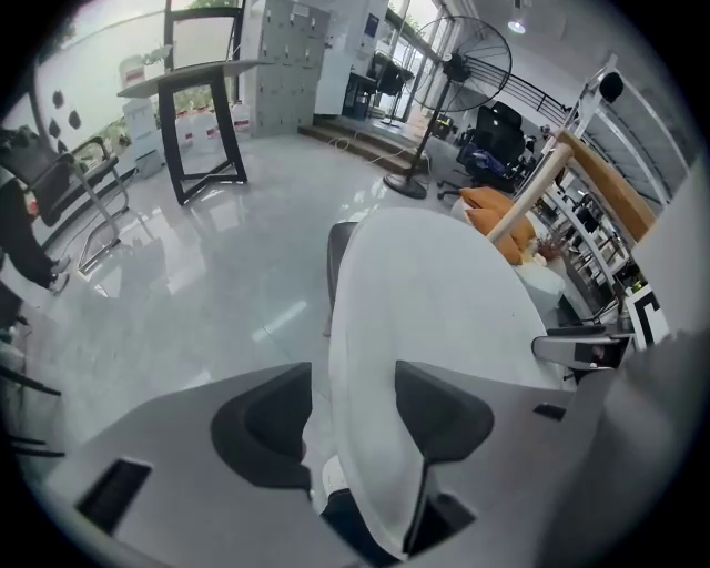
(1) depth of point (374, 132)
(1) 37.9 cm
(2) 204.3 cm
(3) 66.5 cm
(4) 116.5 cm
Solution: 2
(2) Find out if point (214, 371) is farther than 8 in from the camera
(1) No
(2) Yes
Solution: 2
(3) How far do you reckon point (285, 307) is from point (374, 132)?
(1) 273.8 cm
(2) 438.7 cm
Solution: 1
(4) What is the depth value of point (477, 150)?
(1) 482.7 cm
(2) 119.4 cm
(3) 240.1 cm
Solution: 2
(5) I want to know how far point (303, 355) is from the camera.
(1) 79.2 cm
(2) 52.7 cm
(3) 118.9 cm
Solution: 2
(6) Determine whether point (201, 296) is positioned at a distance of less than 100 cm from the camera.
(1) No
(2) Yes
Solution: 2
